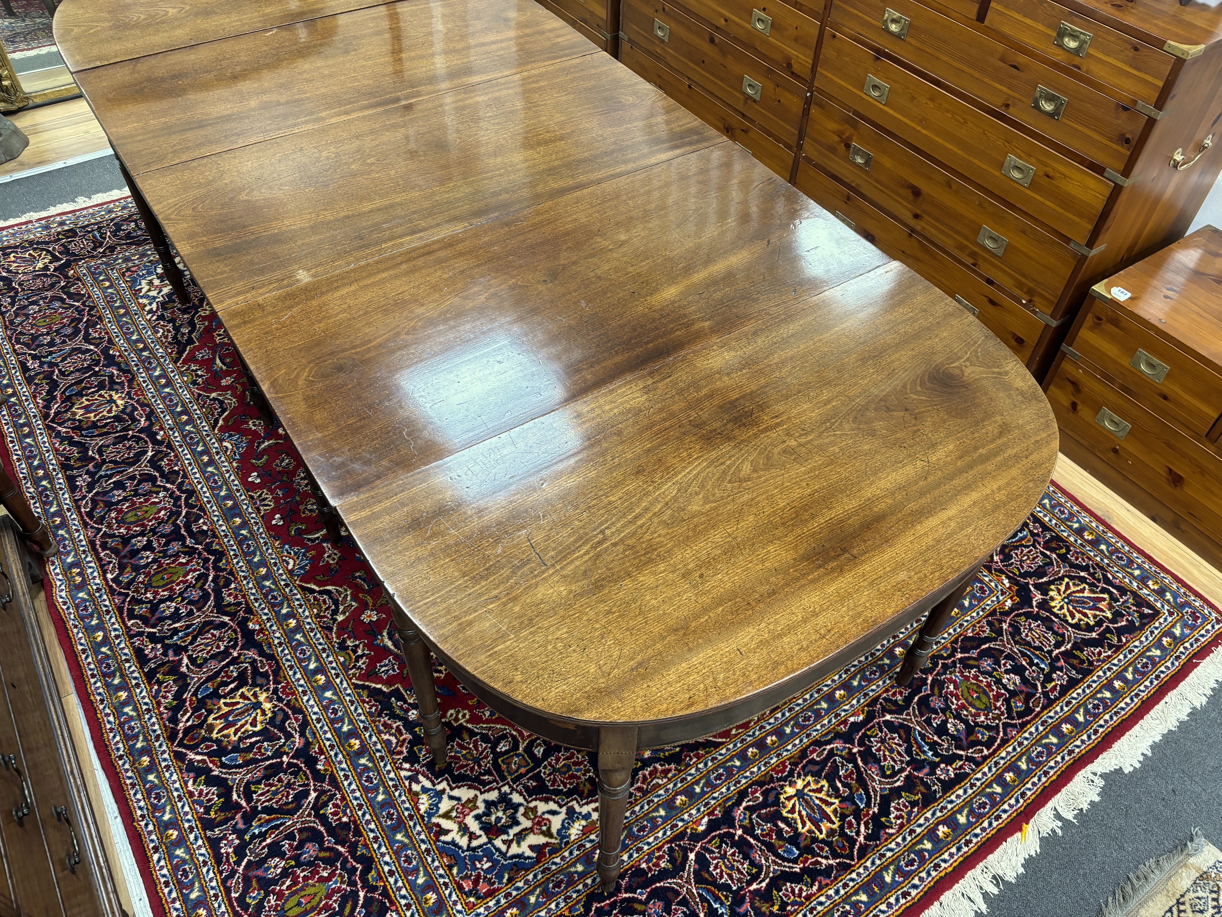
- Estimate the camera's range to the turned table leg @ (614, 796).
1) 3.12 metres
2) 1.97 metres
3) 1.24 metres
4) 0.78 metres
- 1
